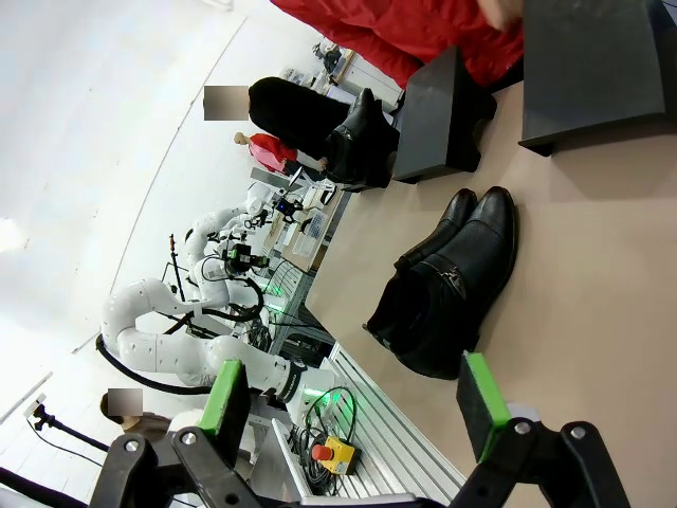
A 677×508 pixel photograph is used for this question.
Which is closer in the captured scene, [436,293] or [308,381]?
[436,293]

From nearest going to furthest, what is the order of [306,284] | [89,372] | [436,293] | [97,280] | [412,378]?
[436,293] → [412,378] → [306,284] → [89,372] → [97,280]

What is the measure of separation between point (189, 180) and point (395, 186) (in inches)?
156.61

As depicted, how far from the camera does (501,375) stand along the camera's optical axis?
1.295 ft

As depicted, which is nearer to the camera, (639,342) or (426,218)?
(639,342)

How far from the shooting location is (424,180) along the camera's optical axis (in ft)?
2.644

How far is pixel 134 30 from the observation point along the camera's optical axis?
3.522 m

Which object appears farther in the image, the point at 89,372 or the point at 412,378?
the point at 89,372

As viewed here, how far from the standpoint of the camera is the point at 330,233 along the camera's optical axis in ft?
6.841

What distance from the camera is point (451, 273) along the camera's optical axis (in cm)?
44.3

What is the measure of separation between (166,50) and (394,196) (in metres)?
4.240

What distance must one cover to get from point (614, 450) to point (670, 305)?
13.0cm

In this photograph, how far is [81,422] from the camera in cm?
274.3

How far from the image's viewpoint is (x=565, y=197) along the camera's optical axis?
0.404 m

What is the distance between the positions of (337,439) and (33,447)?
2.885 metres

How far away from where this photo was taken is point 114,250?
412.4 centimetres

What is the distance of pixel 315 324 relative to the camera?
7.371ft

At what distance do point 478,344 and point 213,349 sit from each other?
0.760 metres

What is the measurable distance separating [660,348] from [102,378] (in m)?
4.667

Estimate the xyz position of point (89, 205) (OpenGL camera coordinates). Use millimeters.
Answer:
(-2998, 666, -3883)

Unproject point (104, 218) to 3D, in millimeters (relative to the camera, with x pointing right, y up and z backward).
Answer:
(-2830, 515, -3992)

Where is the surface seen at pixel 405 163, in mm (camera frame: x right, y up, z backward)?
(134, 199, -755)

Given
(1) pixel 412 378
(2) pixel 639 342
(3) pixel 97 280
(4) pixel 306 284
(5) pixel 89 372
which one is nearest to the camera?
(2) pixel 639 342
